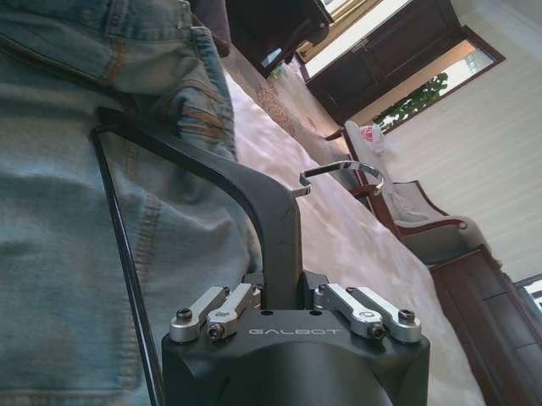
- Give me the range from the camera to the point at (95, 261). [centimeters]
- Close to 27.6 cm.
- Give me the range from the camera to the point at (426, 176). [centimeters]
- Close to 371.9 cm.
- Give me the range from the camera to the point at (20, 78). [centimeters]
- Close to 30.0 cm.
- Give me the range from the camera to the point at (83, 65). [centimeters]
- Close to 33.3 cm.
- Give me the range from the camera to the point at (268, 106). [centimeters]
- Close to 295.1 cm.
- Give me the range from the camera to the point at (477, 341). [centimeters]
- Close to 236.0 cm.
